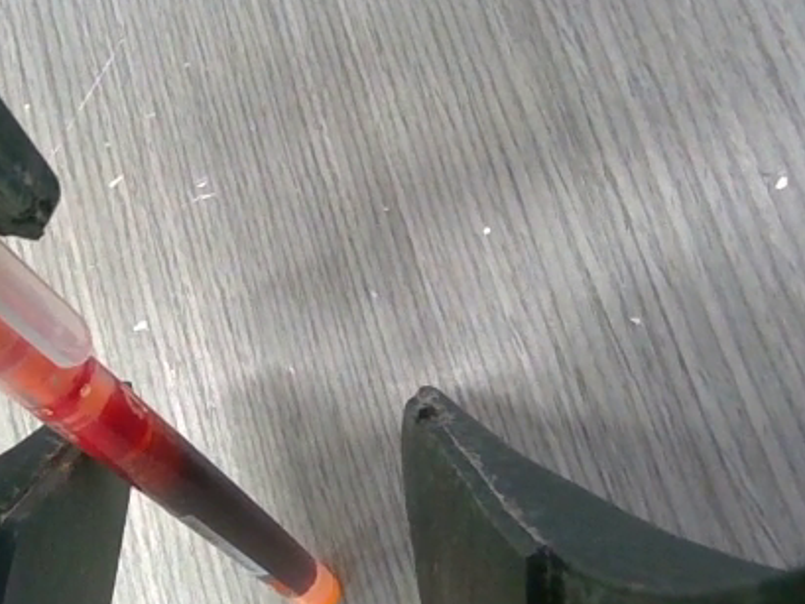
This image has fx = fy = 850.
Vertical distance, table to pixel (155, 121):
0.0 centimeters
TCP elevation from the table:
3.0 centimeters
